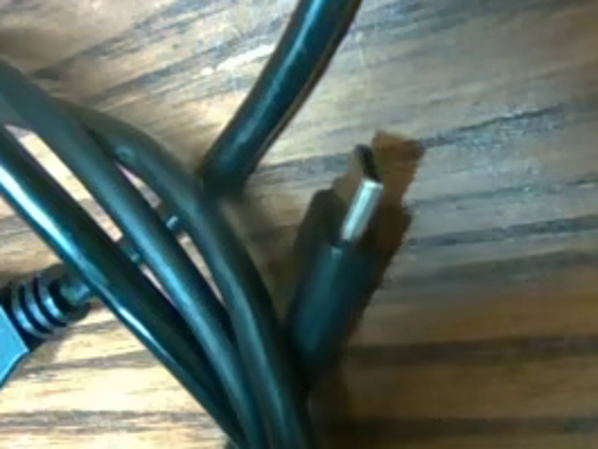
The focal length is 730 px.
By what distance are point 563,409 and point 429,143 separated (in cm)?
3.3

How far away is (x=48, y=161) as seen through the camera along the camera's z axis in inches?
3.76

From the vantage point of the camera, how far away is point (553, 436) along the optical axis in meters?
0.08

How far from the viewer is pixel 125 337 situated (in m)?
0.10

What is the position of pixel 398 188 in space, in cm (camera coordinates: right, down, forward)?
(1.1, -0.4, 7.9)

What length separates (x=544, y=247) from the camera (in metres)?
0.07

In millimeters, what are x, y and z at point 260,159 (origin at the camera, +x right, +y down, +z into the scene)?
(-4, -7, 85)

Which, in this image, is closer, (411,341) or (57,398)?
(411,341)

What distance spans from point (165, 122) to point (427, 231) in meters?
0.03

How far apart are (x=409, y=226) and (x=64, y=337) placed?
0.06 metres

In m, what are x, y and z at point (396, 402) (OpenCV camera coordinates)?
(0.012, 0.021, 0.086)

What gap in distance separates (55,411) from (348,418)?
0.161ft

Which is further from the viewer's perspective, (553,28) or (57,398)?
(57,398)

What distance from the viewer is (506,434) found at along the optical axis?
81 millimetres

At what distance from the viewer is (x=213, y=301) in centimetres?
8.1

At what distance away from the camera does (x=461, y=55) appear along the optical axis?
73mm

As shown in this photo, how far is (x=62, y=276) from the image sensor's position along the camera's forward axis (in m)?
0.10

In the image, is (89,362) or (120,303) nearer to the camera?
(120,303)

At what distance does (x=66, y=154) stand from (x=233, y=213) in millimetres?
20

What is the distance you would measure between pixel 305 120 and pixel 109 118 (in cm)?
2.5

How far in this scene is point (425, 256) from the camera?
8.0cm
